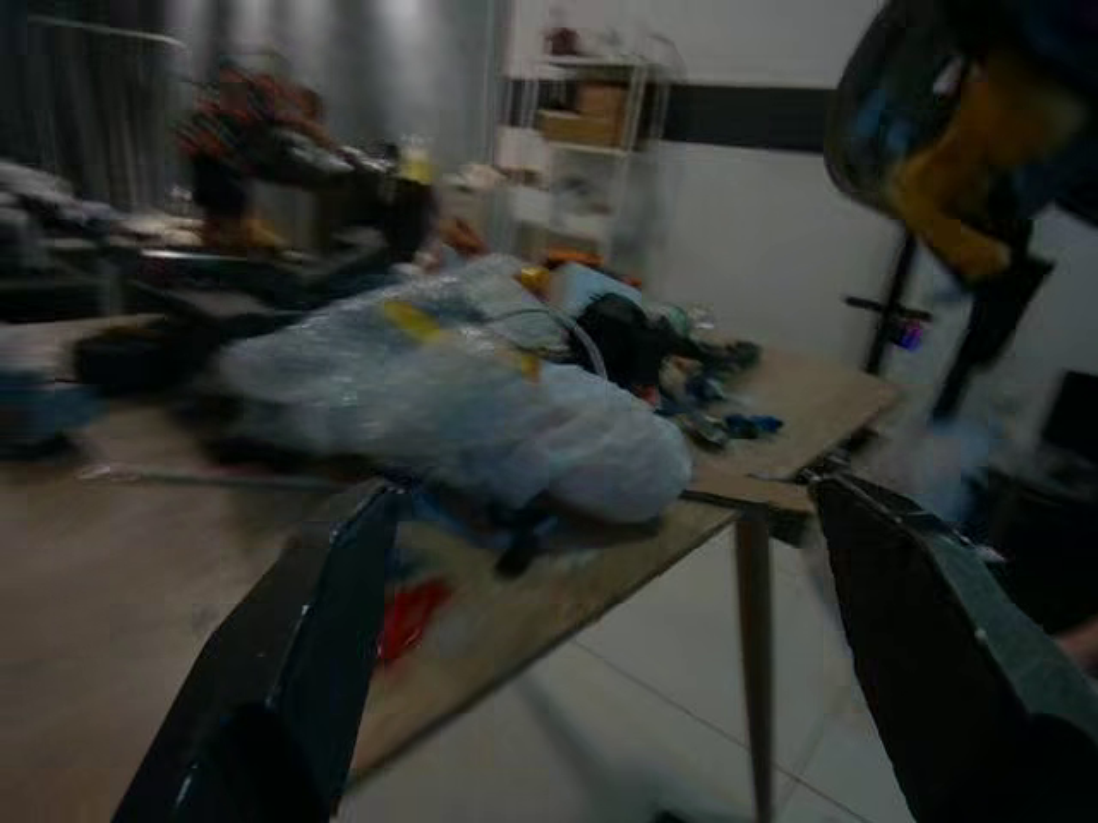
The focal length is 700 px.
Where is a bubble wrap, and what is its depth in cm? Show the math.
Pixel: (440, 403)
Endpoints: (292, 326), (675, 427)
Size in the image = √((675 − 292)² + (427 − 326)²) = 396 px
Real size ≈ 25.2 cm
Distance from the camera = focal length × real size / size in the image = 700 × 25.2 / 396 = 44.5 cm
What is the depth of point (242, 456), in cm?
49.2
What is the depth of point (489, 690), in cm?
31.7
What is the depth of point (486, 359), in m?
0.42
